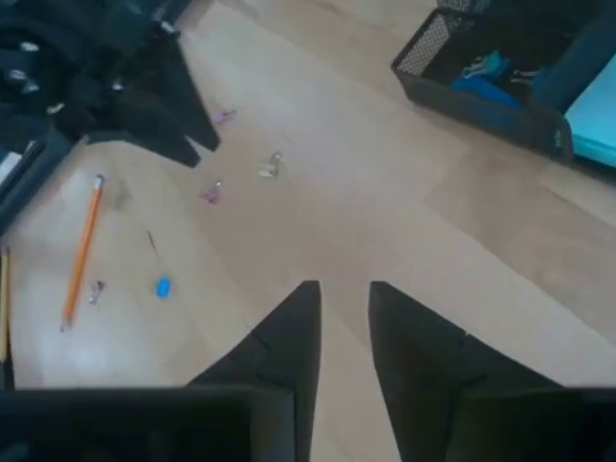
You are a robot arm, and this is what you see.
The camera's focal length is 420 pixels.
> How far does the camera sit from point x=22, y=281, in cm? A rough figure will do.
About 54 cm
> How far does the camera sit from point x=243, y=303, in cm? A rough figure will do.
About 32 cm
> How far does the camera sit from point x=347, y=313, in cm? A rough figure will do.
About 27 cm
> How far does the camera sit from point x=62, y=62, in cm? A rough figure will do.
About 24 cm
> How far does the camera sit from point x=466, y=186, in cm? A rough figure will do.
About 26 cm
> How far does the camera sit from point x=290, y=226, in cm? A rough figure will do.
About 32 cm
